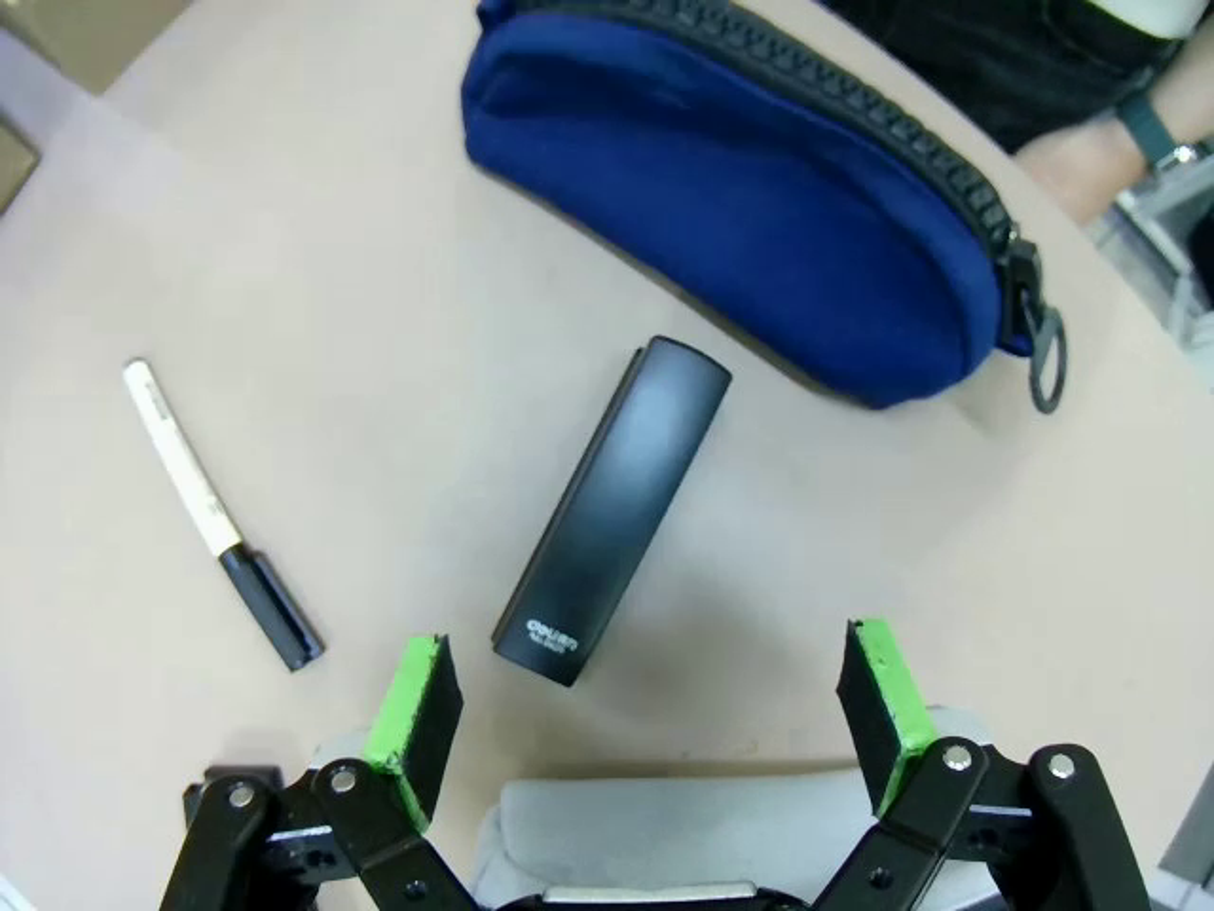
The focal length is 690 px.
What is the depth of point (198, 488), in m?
0.227
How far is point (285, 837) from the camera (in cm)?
8.2
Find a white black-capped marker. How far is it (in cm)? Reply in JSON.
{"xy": [219, 513], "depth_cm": 22.6}
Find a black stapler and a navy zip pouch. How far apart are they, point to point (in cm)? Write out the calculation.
Black stapler: pixel (619, 509), depth ≈ 20.6 cm
Navy zip pouch: pixel (740, 188), depth ≈ 21.8 cm
Gap in the image plane ≈ 11.4 cm
Depth gap = 21.8 − 20.6 = 1.2 cm
Distance = √(gap in the image plane² + depth gap²) = √(11.4² + 1.2²) = 11.5 cm
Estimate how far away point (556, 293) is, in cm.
25.3
